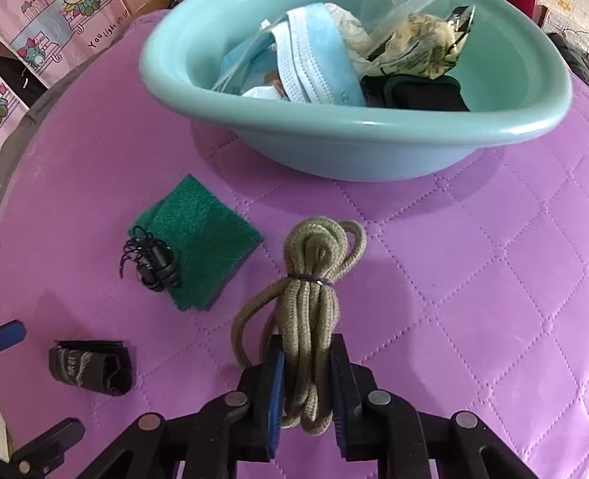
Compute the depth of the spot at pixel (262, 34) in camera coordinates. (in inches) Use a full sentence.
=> The camera sees the spot at pixel (262, 34) at a depth of 4.9 in.
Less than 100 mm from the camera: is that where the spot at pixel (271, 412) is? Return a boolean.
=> true
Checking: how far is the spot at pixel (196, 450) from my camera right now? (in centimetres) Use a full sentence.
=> The camera sees the spot at pixel (196, 450) at a depth of 5.2 cm.
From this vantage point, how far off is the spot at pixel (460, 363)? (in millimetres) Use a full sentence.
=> In this image, the depth of the spot at pixel (460, 363) is roughly 126 mm.
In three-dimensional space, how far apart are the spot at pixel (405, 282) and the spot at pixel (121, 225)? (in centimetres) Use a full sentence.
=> The segment joining the spot at pixel (405, 282) and the spot at pixel (121, 225) has a length of 20.5 cm.
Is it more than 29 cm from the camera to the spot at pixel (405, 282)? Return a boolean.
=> false
